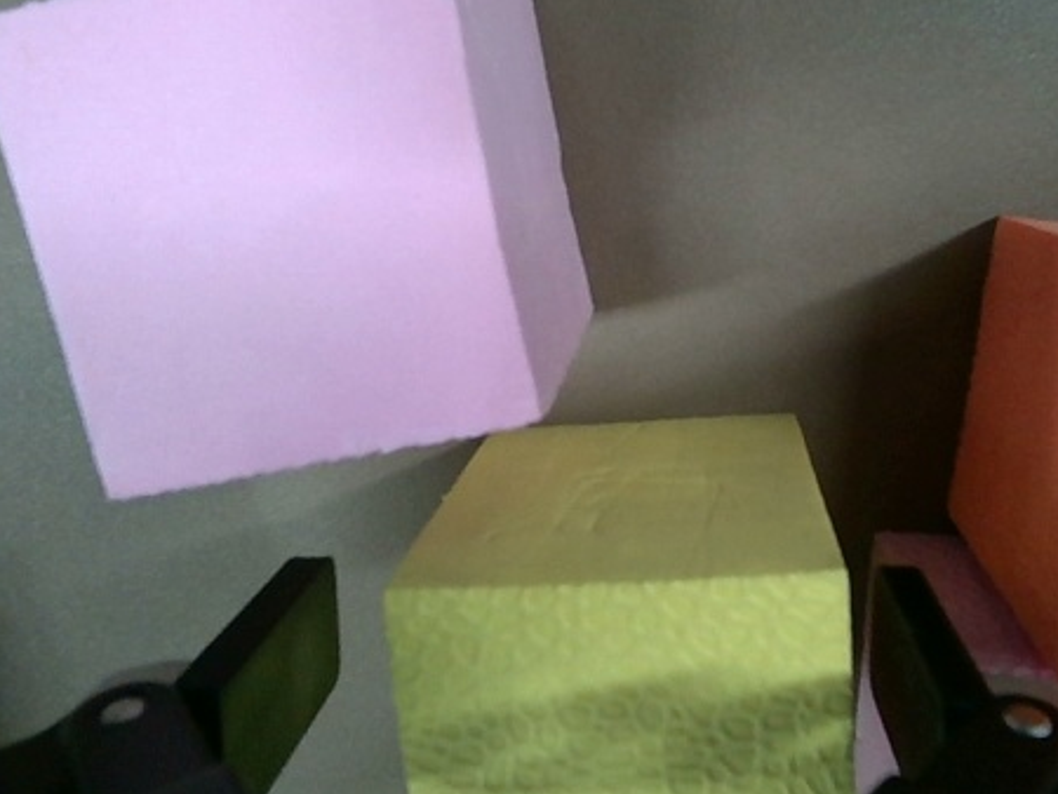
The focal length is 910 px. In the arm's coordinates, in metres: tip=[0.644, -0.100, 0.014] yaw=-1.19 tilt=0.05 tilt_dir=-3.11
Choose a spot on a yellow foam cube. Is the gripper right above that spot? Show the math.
Yellow foam cube: pixel (617, 609)
Spot straight below the gripper: (605, 613)
Gap right in the image ≈ 0.006 m
Gap up in the image ≈ 0.025 m
Image right, in the arm's axes = (cos(yaw), sin(yaw)) = (cos(-1.19), sin(-1.19)) = (0.372, -0.928)
Image up, in the arm's axes = (-sin(yaw), cos(yaw)) = (0.928, 0.372)
Move = gap right × image right + gap up × image up = 0.006 × (0.372, -0.928) + 0.025 × (0.928, 0.372) = (0.025, 0.004) m
Target = tip + move = (0.644, -0.100) + (0.025, 0.004) = (0.669, -0.096) m
Distance to move = √(0.025² + 0.004²) = 0.025 m
Lined up (within 0.02 m)? 0.025 ≥ 0.02, so no
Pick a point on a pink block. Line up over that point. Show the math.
Pink block: pixel (283, 153)
Spot straight below the gripper: (605, 613)
Gap right in the image ≈ -0.033 m
Gap up in the image ≈ 0.083 m
Image right, in the arm's axes = (cos(yaw), sin(yaw)) = (cos(-1.19), sin(-1.19)) = (0.372, -0.928)
Image up, in the arm's axes = (-sin(yaw), cos(yaw)) = (0.928, 0.372)
Move = gap right × image right + gap up × image up = -0.033 × (0.372, -0.928) + 0.083 × (0.928, 0.372) = (0.065, 0.061) m
Target = tip + move = (0.644, -0.100) + (0.065, 0.061) = (0.709, -0.039) m
Distance to move = √(0.065² + 0.061²) = 0.089 m
Lined up before the move (within 0.02 m)? 0.089 ≥ 0.02, so no
